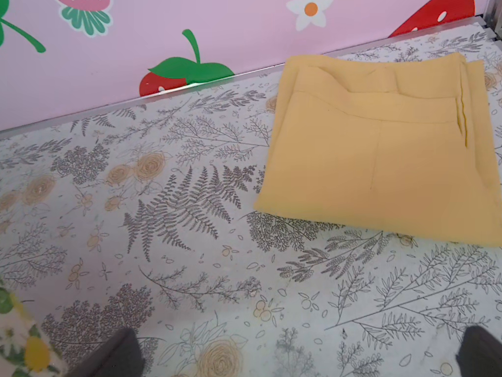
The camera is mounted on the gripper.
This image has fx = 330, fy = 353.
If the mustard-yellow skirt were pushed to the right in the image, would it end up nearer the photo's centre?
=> No.
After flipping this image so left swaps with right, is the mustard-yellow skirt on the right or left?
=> Left.
